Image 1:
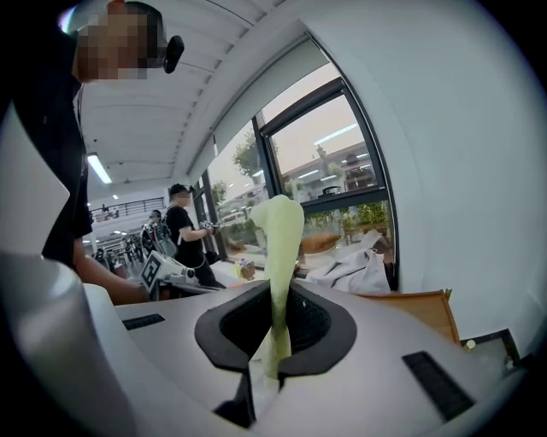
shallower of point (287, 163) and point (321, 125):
point (321, 125)
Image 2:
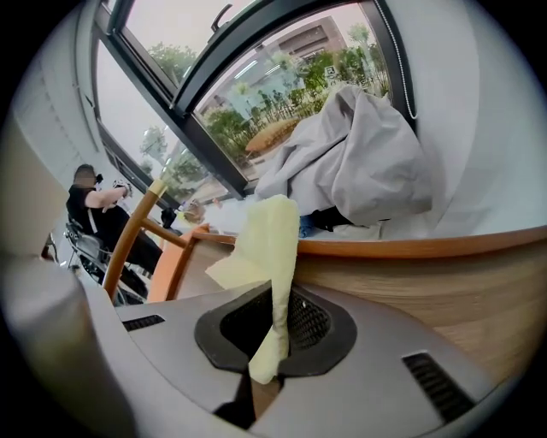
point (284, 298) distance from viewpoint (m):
0.090
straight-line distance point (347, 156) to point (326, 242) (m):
0.184
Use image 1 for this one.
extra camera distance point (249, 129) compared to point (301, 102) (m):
0.438
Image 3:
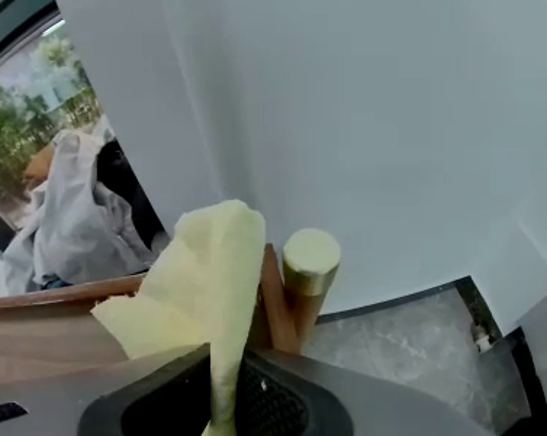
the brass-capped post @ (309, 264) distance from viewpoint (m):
0.089
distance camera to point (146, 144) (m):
0.215
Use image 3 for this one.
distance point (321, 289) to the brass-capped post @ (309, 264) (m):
0.016
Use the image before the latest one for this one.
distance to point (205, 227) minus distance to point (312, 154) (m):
0.307
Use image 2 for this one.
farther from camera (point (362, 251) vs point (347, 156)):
point (347, 156)
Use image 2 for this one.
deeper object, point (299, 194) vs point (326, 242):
point (299, 194)
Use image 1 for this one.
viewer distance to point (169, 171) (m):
2.691
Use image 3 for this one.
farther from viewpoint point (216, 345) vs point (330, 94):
point (330, 94)
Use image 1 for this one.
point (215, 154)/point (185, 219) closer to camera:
point (185, 219)
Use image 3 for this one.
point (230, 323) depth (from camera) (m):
0.087
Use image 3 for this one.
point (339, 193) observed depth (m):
0.352
